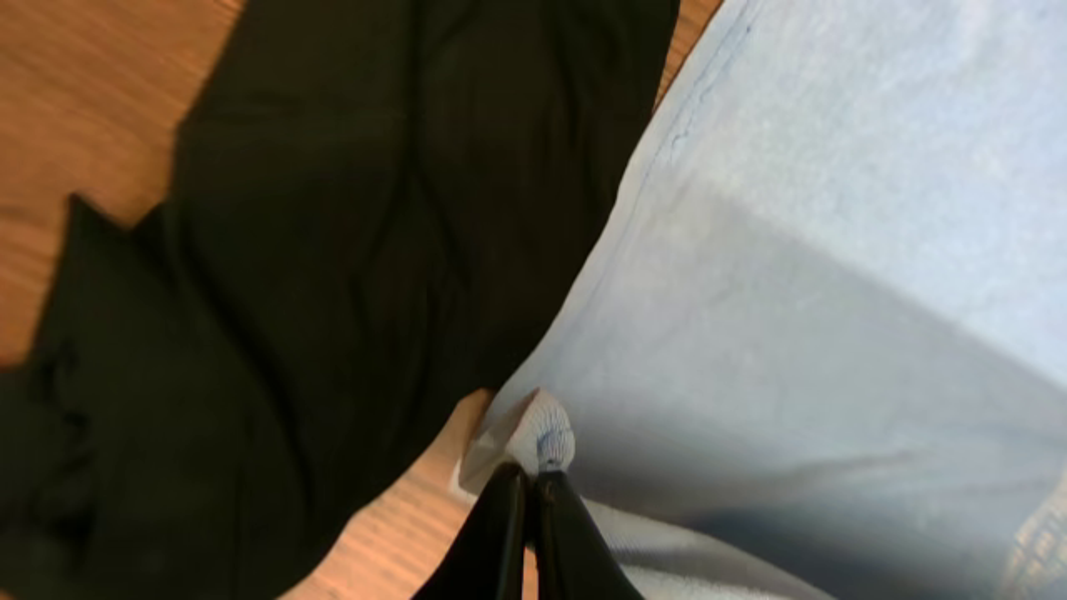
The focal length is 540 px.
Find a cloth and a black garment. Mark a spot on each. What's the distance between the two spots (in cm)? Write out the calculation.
Cloth: at (797, 359), depth ≈ 24.5 cm
Black garment: at (275, 327), depth ≈ 21.8 cm
Offset across the image ≈ 22.4 cm
Depth offset = 24.5 - 21.8 = 2.7 cm
Straight-line distance = √(offset across the image² + depth offset²) = √(22.4² + 2.7²) = 22.6 cm
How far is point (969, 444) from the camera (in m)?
0.247
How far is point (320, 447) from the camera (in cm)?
22.8
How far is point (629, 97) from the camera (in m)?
0.233
